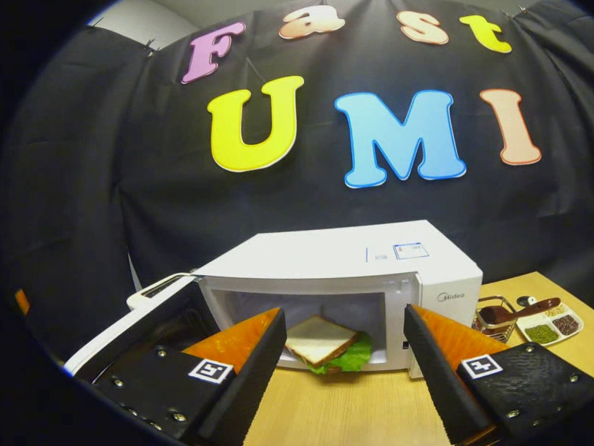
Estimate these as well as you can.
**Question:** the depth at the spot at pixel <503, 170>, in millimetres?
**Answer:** 453 millimetres

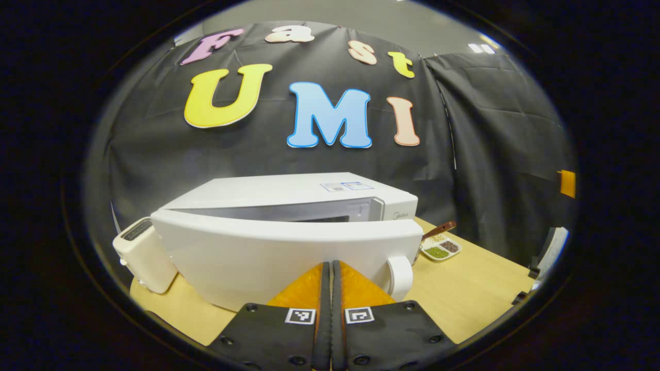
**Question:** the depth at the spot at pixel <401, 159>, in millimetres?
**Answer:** 725 millimetres

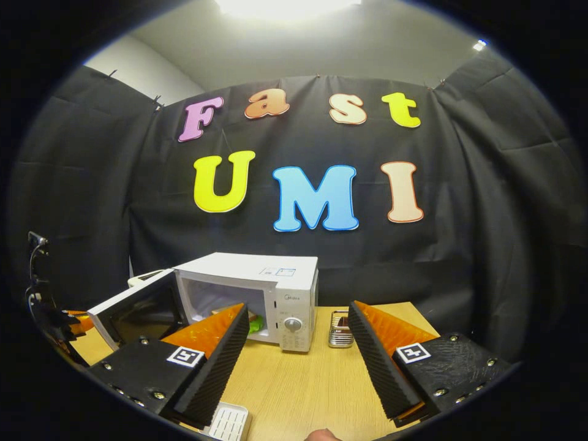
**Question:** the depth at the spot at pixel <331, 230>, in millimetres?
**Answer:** 767 millimetres

